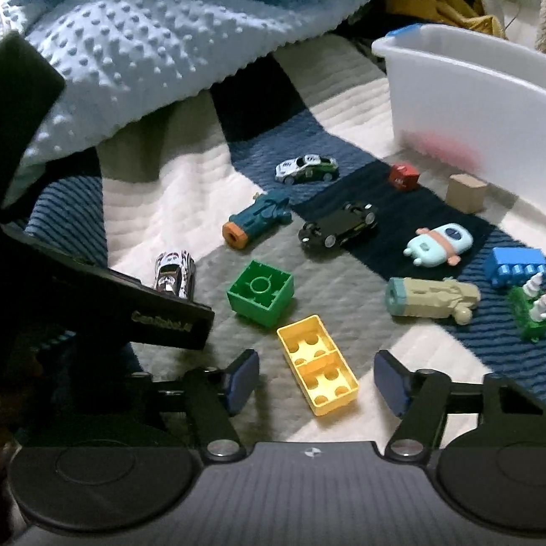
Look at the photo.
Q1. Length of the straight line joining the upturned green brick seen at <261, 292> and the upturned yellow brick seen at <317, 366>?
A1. 5.6 centimetres.

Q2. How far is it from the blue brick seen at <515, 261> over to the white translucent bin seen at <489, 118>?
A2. 15.3 centimetres.

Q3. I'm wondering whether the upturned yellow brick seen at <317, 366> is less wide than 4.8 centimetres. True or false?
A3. True.

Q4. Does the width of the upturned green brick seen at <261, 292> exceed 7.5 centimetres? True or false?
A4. False.

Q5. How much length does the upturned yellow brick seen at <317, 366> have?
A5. 5.1 centimetres.

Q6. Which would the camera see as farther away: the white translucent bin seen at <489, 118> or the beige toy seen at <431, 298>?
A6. The white translucent bin.

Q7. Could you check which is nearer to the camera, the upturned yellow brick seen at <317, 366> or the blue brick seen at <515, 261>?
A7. The upturned yellow brick.

